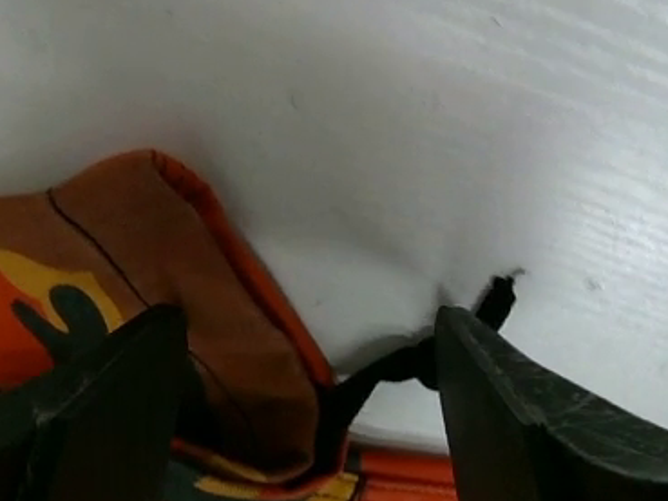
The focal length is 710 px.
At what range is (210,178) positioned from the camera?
14.0cm

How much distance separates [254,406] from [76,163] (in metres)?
0.07

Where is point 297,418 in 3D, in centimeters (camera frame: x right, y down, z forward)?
(-0.8, 3.9, 16.3)

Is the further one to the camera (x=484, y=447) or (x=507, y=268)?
(x=507, y=268)

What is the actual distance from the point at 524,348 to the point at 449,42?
2.70 inches

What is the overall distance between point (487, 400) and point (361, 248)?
0.172 ft

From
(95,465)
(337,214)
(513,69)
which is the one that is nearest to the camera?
(95,465)

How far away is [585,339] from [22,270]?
12.2cm

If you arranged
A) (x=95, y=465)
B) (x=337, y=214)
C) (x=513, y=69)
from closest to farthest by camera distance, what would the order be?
(x=95, y=465) < (x=513, y=69) < (x=337, y=214)

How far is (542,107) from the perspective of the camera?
12.2 cm

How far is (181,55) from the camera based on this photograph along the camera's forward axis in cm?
12.7

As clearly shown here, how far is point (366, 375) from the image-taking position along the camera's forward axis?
0.16m

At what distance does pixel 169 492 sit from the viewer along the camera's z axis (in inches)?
6.24

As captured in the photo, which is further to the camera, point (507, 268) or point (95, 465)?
point (507, 268)

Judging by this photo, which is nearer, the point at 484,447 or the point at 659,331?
the point at 484,447

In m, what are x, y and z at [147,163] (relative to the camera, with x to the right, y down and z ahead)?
(-0.036, -0.017, 0.136)

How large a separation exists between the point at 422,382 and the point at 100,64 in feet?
0.31

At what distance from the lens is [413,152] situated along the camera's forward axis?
0.428 ft

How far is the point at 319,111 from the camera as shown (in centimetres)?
12.9

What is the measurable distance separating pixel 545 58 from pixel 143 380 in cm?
8.6

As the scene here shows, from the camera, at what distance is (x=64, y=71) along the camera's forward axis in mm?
132

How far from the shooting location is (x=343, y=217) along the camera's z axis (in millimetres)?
141

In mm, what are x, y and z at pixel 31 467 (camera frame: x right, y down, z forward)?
(-32, 23, 76)
